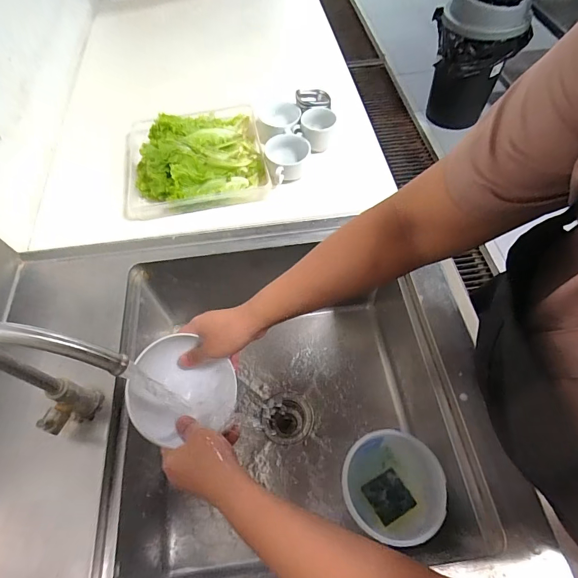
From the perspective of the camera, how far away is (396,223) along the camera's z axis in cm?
34.5

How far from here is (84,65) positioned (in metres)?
1.341

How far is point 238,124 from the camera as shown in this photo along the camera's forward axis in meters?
0.905

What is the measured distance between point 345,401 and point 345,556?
1.739 feet

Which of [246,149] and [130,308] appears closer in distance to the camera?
[130,308]

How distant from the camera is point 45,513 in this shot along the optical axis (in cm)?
49.1

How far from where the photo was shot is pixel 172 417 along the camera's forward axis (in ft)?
1.437

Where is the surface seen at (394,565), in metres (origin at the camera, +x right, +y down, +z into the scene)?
(0.083, 0.217, 0.286)

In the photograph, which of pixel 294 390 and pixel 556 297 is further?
pixel 294 390

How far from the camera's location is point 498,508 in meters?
0.457

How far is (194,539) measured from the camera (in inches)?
27.39

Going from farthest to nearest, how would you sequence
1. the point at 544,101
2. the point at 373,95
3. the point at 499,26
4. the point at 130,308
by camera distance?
the point at 373,95 → the point at 499,26 → the point at 130,308 → the point at 544,101

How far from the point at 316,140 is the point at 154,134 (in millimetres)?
378

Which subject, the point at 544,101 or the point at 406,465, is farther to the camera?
the point at 406,465

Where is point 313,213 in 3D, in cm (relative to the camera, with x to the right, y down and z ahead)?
(6.8, -20.9, 100.0)

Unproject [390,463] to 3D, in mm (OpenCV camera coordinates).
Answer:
(190, 327, 681)

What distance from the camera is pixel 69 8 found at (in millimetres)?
1176

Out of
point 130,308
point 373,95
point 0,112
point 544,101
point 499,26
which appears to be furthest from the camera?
point 373,95

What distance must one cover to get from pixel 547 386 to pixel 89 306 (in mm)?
663

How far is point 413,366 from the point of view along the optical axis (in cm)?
69.8

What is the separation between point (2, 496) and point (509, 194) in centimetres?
76.5

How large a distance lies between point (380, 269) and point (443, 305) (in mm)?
302

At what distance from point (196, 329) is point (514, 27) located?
2318 millimetres
